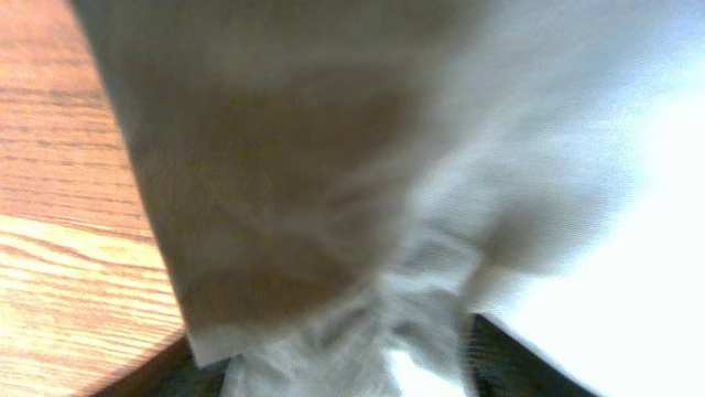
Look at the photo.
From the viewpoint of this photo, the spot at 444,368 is 12.8 centimetres away.
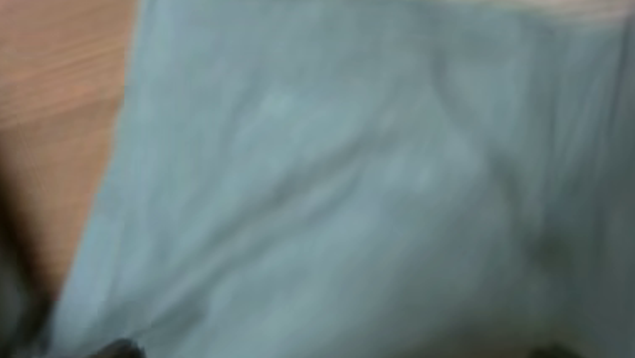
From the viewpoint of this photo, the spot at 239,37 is 23.1 centimetres away.
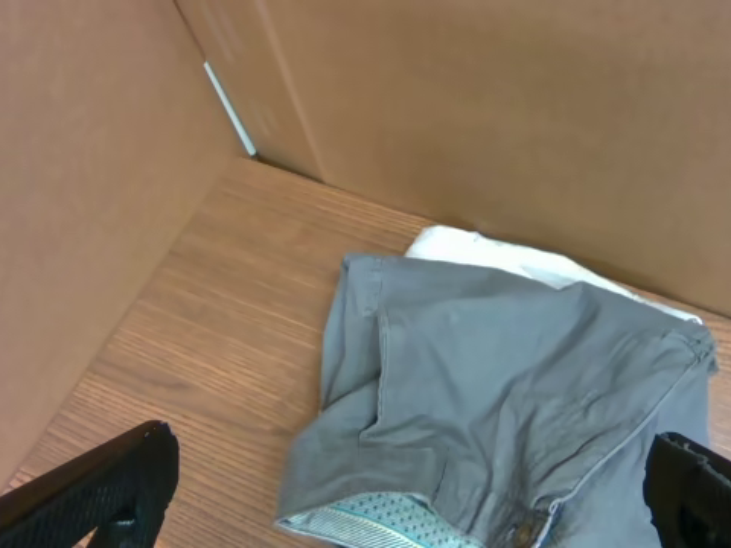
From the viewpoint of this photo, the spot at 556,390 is 34.0 centimetres away.
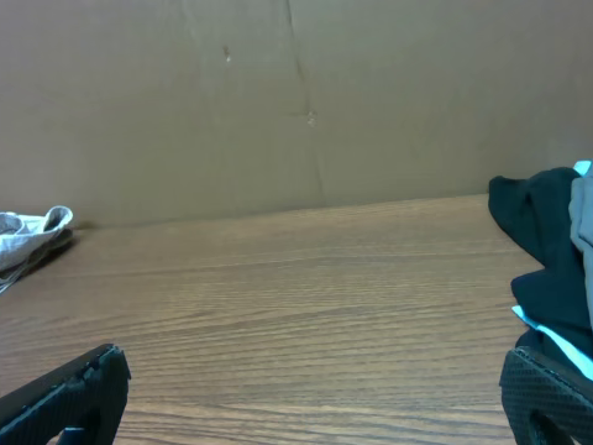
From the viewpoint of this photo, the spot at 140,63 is 60.1 centimetres away.
